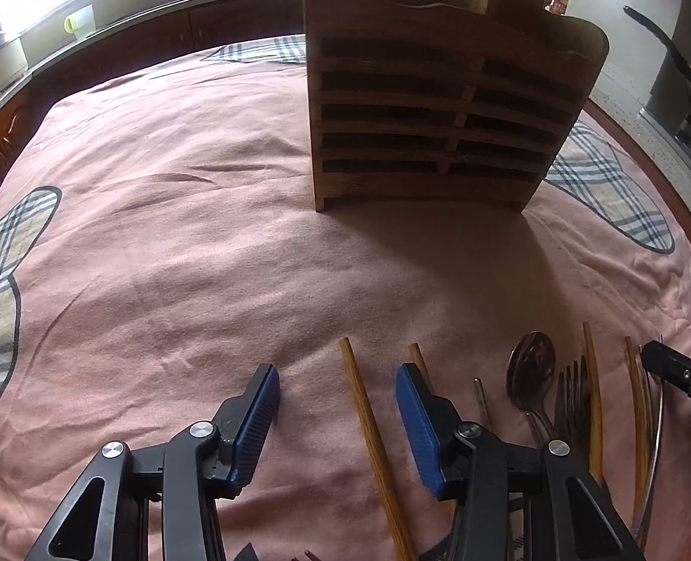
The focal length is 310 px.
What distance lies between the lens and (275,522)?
8.8 cm

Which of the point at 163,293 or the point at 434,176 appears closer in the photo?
the point at 163,293

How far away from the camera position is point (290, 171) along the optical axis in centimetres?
18.6

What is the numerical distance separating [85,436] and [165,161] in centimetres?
18.6

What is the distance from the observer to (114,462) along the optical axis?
0.178ft

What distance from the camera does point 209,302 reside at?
0.442 ft

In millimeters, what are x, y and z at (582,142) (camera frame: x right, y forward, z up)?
(269, 255, 157)

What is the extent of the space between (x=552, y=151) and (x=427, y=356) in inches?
5.49

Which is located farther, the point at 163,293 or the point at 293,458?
the point at 163,293

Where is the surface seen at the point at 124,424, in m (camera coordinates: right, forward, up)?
(-0.094, 0.099, -0.061)

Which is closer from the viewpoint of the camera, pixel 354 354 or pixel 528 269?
pixel 354 354

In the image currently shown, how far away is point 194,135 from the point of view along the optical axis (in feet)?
0.682

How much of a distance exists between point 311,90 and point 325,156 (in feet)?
0.118

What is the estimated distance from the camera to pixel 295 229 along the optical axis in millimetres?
161

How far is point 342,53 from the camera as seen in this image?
0.098 m

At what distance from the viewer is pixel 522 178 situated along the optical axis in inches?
6.40

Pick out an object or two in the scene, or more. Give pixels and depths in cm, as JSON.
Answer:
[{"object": "pink cloth", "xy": [172, 263], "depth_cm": 14.4}, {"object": "spoon", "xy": [531, 370], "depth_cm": 11.5}, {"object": "wooden holder", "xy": [447, 110], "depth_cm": 12.4}]

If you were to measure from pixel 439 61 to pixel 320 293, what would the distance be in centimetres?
11.5
